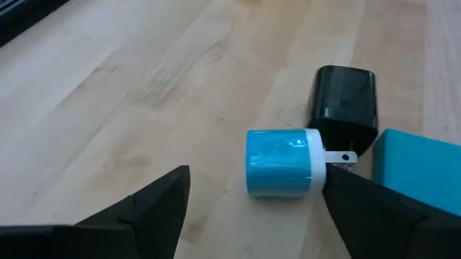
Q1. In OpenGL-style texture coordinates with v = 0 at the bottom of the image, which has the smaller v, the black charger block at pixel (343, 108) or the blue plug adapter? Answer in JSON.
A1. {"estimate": "the blue plug adapter"}

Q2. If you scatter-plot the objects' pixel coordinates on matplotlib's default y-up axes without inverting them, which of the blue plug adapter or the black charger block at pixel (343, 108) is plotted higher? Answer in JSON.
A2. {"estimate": "the blue plug adapter"}

